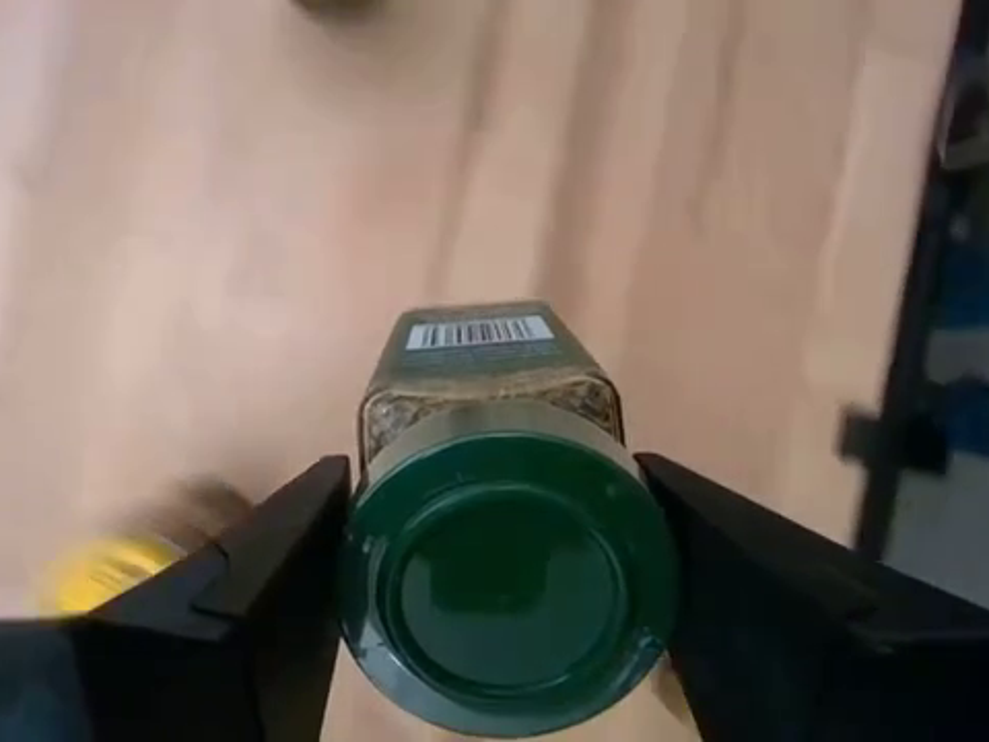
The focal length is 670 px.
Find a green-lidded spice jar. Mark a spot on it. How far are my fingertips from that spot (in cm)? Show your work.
Where the fingertips would meet: at (485, 494), depth ≈ 11.0 cm
Green-lidded spice jar: at (507, 557), depth ≈ 8.3 cm
Forward = object depth - fingertip depth = 8.3 - 11.0 = -2.7 cm
Right of the fingertips ≈ 0.0 cm
Down from the fingertips ≈ 0.3 cm
Straight-line distance = sqrt(forward^2 + right^2 + down^2) = sqrt((-2.7)^2 + 0.0^2 + 0.3^2) = 2.7 cm
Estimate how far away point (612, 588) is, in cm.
8.3
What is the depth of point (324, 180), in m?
0.306
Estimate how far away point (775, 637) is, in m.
0.064
